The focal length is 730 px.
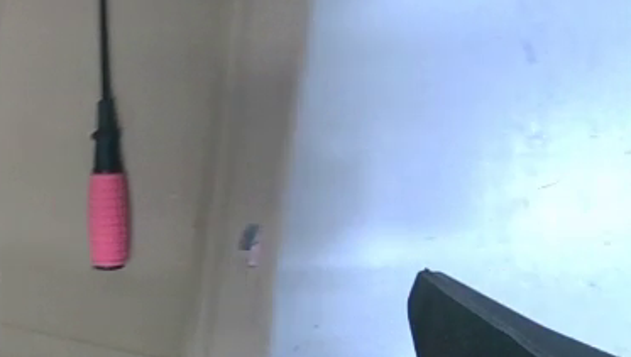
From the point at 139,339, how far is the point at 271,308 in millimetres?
218

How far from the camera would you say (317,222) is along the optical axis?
40.8cm

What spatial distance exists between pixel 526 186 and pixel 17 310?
308mm

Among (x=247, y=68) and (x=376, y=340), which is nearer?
(x=247, y=68)

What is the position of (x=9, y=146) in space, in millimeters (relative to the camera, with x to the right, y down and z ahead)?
(-188, -20, 427)

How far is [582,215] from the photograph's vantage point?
39.0 centimetres

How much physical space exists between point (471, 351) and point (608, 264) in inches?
11.58

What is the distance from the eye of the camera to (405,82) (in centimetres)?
39.5

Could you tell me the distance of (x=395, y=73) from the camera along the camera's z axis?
0.395m

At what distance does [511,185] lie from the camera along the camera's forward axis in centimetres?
39.3

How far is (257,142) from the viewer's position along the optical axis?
234mm

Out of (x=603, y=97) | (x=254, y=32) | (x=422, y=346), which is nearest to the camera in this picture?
(x=422, y=346)

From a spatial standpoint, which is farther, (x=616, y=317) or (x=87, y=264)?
(x=87, y=264)

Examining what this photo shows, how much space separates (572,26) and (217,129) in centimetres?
22.3

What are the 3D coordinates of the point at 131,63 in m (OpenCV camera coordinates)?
(-0.107, -0.066, 0.412)

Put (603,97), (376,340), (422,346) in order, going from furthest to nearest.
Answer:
(376,340)
(603,97)
(422,346)

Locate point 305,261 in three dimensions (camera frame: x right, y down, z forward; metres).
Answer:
(-0.007, 0.046, 0.410)

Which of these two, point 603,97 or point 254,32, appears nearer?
point 254,32

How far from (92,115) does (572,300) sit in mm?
281

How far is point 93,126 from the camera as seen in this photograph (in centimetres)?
41.9

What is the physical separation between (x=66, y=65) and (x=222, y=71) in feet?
0.722

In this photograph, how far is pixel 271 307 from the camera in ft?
0.787

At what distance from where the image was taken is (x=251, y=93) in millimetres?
232
